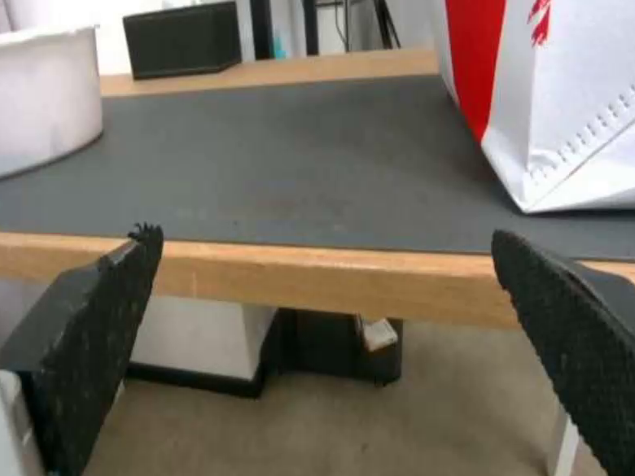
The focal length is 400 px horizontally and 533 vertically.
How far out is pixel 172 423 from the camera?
1.207 meters

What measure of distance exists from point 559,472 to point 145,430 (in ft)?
3.686

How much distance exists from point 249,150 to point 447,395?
0.996 m

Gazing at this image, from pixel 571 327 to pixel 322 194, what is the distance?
0.218 m

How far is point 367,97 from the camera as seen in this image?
1.640 ft

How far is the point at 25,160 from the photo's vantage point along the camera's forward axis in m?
0.382

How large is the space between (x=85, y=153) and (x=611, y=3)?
48.3 cm

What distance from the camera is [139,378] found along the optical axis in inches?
53.00

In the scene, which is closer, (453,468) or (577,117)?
(577,117)

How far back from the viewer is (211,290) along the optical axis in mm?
264

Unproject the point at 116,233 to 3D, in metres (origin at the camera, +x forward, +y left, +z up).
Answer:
(0.284, 0.147, 0.002)

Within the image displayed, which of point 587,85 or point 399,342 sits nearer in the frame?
point 587,85

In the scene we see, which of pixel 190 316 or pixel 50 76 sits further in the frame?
pixel 190 316

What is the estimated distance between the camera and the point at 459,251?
0.752ft

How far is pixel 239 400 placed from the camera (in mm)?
1239

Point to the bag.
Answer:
(597, 69)

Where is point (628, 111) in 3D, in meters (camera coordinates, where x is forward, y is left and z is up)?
(0.214, -0.161, 0.050)

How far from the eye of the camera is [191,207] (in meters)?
0.305
